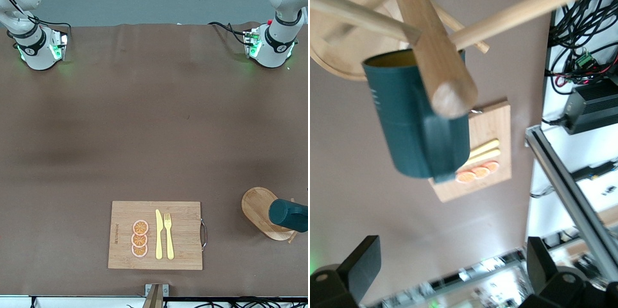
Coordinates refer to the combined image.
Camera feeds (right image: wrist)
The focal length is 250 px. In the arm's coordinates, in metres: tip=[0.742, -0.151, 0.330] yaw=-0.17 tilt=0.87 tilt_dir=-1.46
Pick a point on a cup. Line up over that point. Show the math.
Cup: at (419, 118)
Going straight down, the gripper lands at: (434, 185)
Offset right in the image ≈ 0.001 m
Offset up in the image ≈ 0.061 m
Image right, in the arm's axes = (cos(yaw), sin(yaw)) = (cos(-0.17), sin(-0.17)) = (0.986, -0.169)
Image up, in the arm's axes = (-sin(yaw), cos(yaw)) = (0.169, 0.986)
Move = offset right × image right + offset up × image up = 0.001 × (0.986, -0.169) + 0.061 × (0.169, 0.986) = (0.011, 0.060) m
Target = tip + move = (0.742, -0.151) + (0.011, 0.060) = (0.753, -0.091) m
Length of the move = √(0.011² + 0.060²) = 0.061 m
Lined up already (within 0.02 m)? 0.061 ≥ 0.02, so no
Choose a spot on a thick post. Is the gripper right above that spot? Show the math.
Thick post: at (438, 61)
Going straight down, the gripper lands at: (434, 185)
Offset right in the image ≈ 0.016 m
Offset up in the image ≈ 0.099 m
Image right, in the arm's axes = (cos(yaw), sin(yaw)) = (cos(-0.17), sin(-0.17)) = (0.986, -0.169)
Image up, in the arm's axes = (-sin(yaw), cos(yaw)) = (0.169, 0.986)
Move = offset right × image right + offset up × image up = 0.016 × (0.986, -0.169) + 0.099 × (0.169, 0.986) = (0.033, 0.095) m
Target = tip + move = (0.742, -0.151) + (0.033, 0.095) = (0.775, -0.056) m
Length of the move = √(0.033² + 0.095²) = 0.101 m
Lined up (within 0.02 m)? 0.101 ≥ 0.02, so no
